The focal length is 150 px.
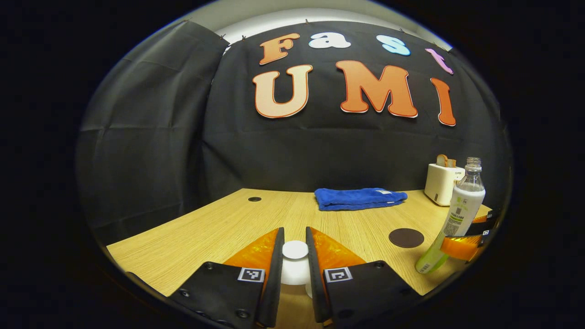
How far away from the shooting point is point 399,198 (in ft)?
1.473

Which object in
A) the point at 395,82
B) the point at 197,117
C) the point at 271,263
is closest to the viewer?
the point at 271,263

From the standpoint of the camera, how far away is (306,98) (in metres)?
0.621

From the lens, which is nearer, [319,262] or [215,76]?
[319,262]

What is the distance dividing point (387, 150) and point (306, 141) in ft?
1.224

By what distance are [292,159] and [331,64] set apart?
23.88 inches

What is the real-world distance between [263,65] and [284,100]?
0.336 metres

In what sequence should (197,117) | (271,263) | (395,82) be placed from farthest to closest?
1. (197,117)
2. (395,82)
3. (271,263)

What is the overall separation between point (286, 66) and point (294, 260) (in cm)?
88.6

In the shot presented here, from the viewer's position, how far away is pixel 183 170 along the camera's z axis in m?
0.567

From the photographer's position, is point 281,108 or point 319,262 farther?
point 281,108

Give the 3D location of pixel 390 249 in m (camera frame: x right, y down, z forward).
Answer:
(0.216, 0.207, 0.219)

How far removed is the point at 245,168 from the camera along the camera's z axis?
0.770 metres

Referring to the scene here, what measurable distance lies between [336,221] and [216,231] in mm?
353

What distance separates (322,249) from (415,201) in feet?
1.941

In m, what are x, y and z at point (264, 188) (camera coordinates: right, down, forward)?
(-0.153, 0.129, 0.766)

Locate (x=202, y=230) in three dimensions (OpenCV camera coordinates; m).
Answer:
(-0.245, 0.198, 0.306)

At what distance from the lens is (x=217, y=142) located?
767 millimetres

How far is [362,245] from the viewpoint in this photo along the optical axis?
266 mm

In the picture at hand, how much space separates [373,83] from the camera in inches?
19.47

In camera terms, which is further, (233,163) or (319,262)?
(233,163)

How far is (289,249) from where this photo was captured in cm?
10.3

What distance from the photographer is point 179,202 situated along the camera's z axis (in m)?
0.525
